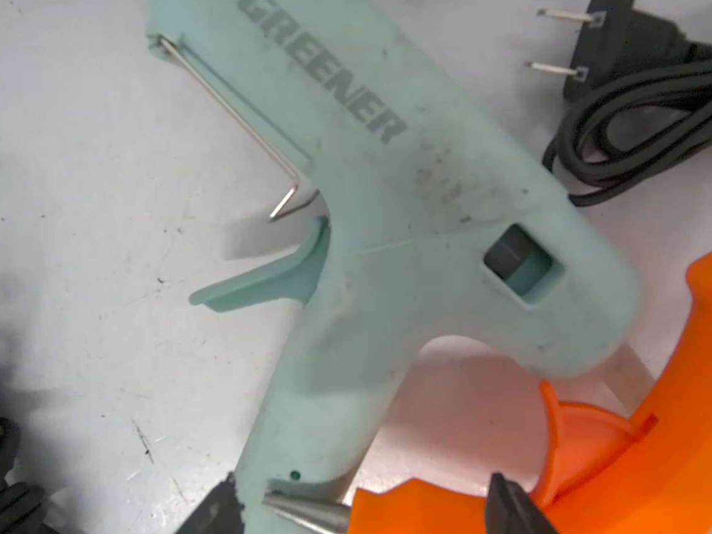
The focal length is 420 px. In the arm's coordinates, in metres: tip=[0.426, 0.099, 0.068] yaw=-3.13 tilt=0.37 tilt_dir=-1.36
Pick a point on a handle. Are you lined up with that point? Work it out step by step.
Handle: pixel (347, 358)
Going straight down, the gripper lands at: (377, 449)
Offset right in the picture ≈ -0.008 m
Offset up in the picture ≈ 0.027 m
Picture right, in the arm's axes = (cos(yaw), sin(yaw)) = (cos(-3.13), sin(-3.13)) = (-1.000, -0.012)
Picture up, in the arm's axes = (-sin(yaw), cos(yaw)) = (0.012, -1.000)
Move = offset right * picture right + offset up * picture up = -0.008 * (-1.000, -0.012) + 0.027 * (0.012, -1.000) = (0.008, -0.027) m
New position = tip + move = (0.426, 0.099) + (0.008, -0.027) = (0.434, 0.072) m
Length of the move = sqrt(0.008^2 + (-0.027)^2) = 0.028 m
Lined up (within 0.02 m)? 0.028 >= 0.02, so no
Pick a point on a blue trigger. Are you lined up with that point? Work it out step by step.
Blue trigger: pixel (289, 277)
Going straight down, the gripper lands at: (377, 449)
Offset right in the picture ≈ -0.025 m
Offset up in the picture ≈ 0.045 m
Picture right, in the arm's axes = (cos(yaw), sin(yaw)) = (cos(-3.13), sin(-3.13)) = (-1.000, -0.012)
Picture up, in the arm's axes = (-sin(yaw), cos(yaw)) = (0.012, -1.000)
Move = offset right * picture right + offset up * picture up = -0.025 * (-1.000, -0.012) + 0.045 * (0.012, -1.000) = (0.026, -0.045) m
New position = tip + move = (0.426, 0.099) + (0.026, -0.045) = (0.452, 0.054) m
Length of the move = sqrt(0.026^2 + (-0.045)^2) = 0.052 m
Lined up (within 0.02 m)? 0.052 >= 0.02, so no
